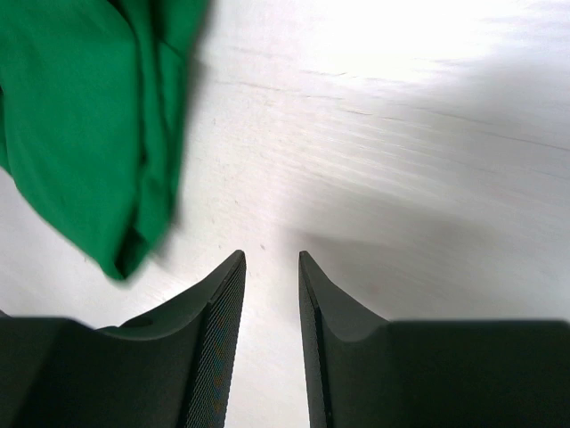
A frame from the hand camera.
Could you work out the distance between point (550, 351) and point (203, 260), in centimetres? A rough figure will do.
21 cm
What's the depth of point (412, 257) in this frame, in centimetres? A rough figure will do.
16 cm
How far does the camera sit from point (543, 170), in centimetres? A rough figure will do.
12 cm
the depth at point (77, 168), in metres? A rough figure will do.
0.20 m
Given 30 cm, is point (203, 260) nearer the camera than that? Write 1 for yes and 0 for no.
1
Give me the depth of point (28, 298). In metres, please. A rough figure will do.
0.43 m
